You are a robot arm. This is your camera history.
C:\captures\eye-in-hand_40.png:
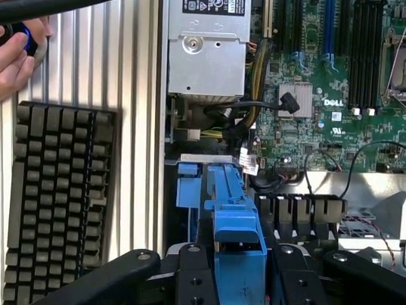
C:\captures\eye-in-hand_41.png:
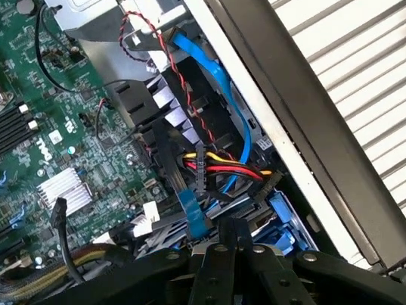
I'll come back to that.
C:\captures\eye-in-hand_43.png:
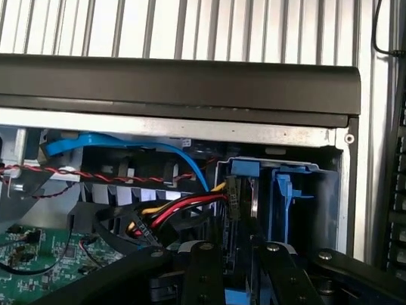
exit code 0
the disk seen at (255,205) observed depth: 7.2 inches.
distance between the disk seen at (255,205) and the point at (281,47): 9.1 inches.
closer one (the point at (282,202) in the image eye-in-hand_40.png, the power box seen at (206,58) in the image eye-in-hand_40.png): The power box seen at (206,58) in the image eye-in-hand_40.png.
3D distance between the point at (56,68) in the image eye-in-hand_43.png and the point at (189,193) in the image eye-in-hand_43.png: 4.9 inches.
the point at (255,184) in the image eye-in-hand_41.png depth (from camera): 7.2 inches.
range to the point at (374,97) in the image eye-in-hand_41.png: 13.9 inches.
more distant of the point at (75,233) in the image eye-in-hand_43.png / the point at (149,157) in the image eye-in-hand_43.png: The point at (75,233) in the image eye-in-hand_43.png.
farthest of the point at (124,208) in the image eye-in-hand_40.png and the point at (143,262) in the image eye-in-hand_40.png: The point at (124,208) in the image eye-in-hand_40.png.
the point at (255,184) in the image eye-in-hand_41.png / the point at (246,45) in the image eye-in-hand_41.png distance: 3.3 inches.
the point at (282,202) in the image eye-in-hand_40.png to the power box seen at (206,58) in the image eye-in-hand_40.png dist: 7.1 inches.
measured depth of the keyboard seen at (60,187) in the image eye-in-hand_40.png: 15.2 inches.
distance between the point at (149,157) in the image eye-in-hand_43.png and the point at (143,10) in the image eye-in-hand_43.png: 8.9 inches.
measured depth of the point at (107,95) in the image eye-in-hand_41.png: 13.2 inches.
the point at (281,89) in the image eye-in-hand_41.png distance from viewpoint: 6.9 inches.
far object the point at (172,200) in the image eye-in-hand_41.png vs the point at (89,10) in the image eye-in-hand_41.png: The point at (172,200) in the image eye-in-hand_41.png.
